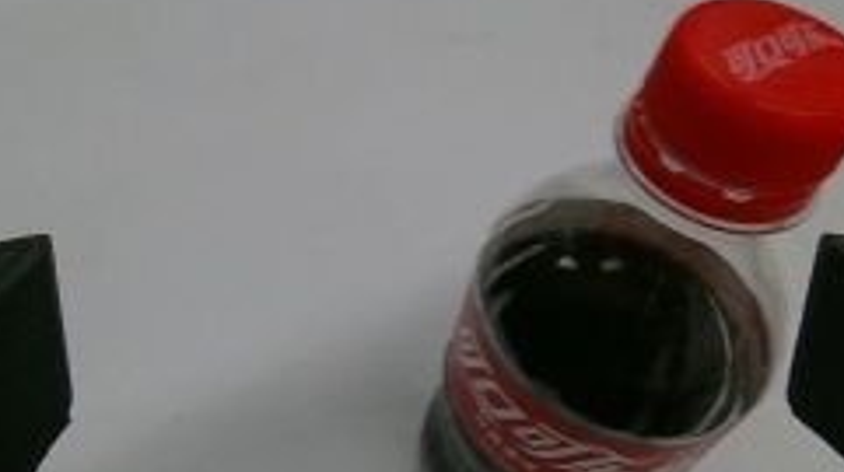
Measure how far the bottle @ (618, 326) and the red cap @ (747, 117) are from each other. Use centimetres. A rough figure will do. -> around 5 centimetres
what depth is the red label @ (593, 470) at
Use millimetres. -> around 152 millimetres
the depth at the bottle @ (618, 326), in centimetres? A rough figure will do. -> around 15 centimetres
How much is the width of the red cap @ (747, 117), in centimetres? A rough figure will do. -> around 3 centimetres
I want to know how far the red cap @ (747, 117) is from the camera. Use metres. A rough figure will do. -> around 0.12 metres
